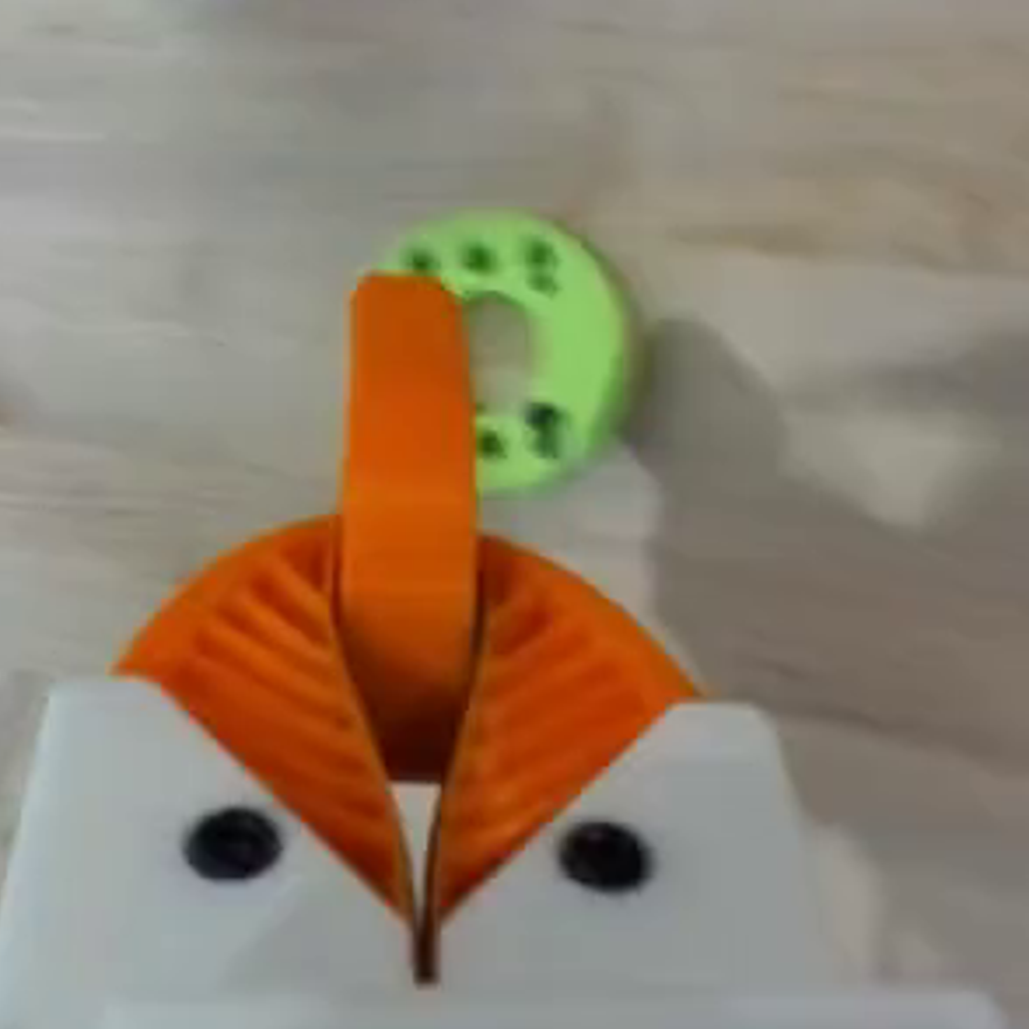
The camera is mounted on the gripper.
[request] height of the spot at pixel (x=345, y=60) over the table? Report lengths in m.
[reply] Its height is 0.000 m.
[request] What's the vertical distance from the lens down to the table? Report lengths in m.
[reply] It's 0.410 m up.
